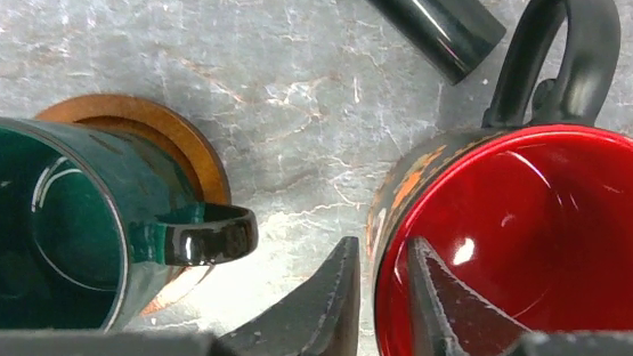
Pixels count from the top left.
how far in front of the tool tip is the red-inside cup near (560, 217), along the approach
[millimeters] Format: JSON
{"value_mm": 47}
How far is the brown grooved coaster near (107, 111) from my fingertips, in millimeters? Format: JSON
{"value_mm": 163}
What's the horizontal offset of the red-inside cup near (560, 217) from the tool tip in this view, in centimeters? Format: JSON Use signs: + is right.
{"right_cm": 8}
